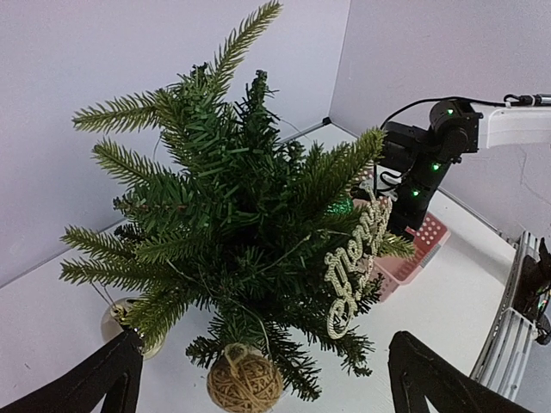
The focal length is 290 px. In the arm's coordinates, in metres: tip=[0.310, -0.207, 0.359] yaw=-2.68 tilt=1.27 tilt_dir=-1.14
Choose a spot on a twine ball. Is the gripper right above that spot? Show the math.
Twine ball: at (244, 382)
Spot straight below the gripper: (253, 399)
Error right in the image: about -0.007 m
Error up in the image: about 0.011 m
Image right, in the arm's axes = (cos(yaw), sin(yaw)) = (cos(-2.68), sin(-2.68)) = (-0.895, -0.445)
Image up, in the arm's axes = (-sin(yaw), cos(yaw)) = (0.445, -0.895)
Move = error right * image right + error up * image up = -0.007 * (-0.895, -0.445) + 0.011 * (0.445, -0.895) = (0.011, -0.007) m
New position = tip + move = (0.310, -0.207) + (0.011, -0.007) = (0.321, -0.214) m
Distance to move = sqrt(0.011^2 + (-0.007)^2) = 0.013 m
Lined up (within 0.02 m)? 0.013 < 0.02, so yes
